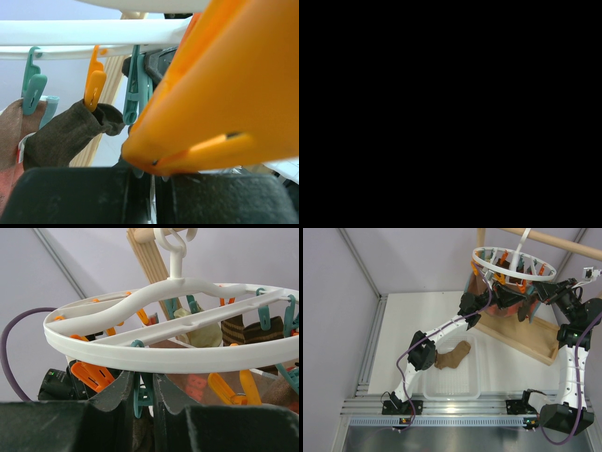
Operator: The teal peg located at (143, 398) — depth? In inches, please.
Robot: 5.2
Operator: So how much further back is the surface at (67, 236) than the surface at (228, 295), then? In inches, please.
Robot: 21.6
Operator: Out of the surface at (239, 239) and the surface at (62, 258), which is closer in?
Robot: surface at (239, 239)
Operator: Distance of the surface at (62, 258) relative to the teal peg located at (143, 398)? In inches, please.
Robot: 36.6
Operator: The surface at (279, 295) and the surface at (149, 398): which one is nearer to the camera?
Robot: surface at (149, 398)
